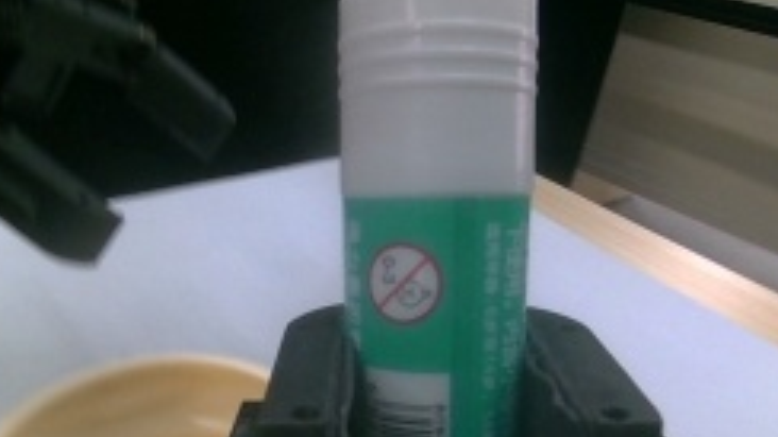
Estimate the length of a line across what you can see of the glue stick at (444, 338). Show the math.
Real size ~ 2.3 cm
Opposite edges: (352, 338), (524, 338)
Apparent size = 524 - 352 = 172 px
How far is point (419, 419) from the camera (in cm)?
9.0
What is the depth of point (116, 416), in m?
0.199
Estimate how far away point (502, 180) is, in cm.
8.6
